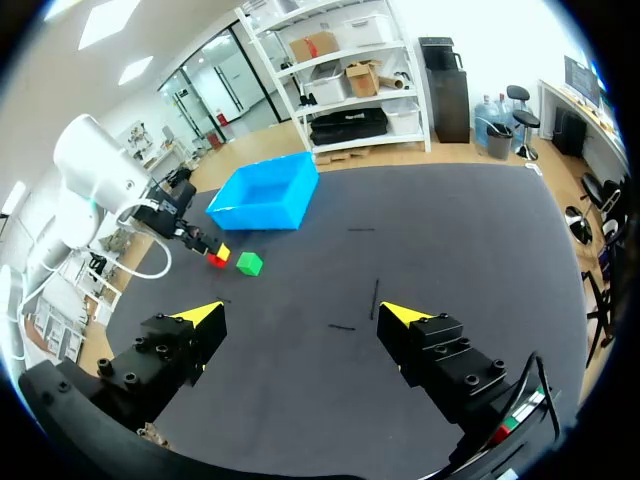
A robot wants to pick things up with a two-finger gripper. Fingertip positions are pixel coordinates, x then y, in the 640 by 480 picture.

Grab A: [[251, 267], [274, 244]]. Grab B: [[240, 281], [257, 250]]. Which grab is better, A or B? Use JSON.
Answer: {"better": "B", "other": "finger_hits_object"}

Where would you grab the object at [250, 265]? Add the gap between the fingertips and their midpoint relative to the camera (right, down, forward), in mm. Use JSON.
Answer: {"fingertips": [[238, 275], [266, 256]], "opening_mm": 65, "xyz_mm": [-103, 61, 374]}

